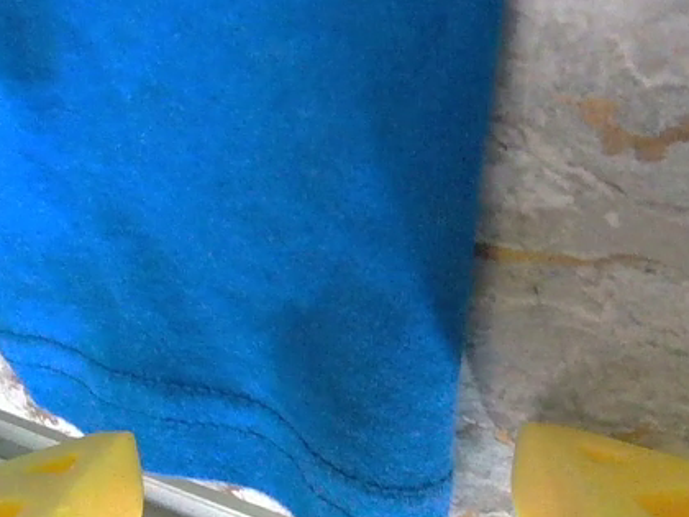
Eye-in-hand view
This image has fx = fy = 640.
Query: distance from the shirt at column 173, row 118 to the spot at pixel column 141, row 10?
Result: 0.017 m
Query: Distance of the shirt at column 173, row 118 from the lens?
Result: 0.100 m
Query: For this image, determine the depth of the spot at pixel column 648, row 191.
Result: 0.075 m
Query: How far off is the spot at pixel column 102, row 23 from the spot at pixel column 342, row 271?
Result: 0.055 m
Query: If I'm looking through this camera, how far away is the spot at pixel column 488, row 217?
Result: 0.086 m
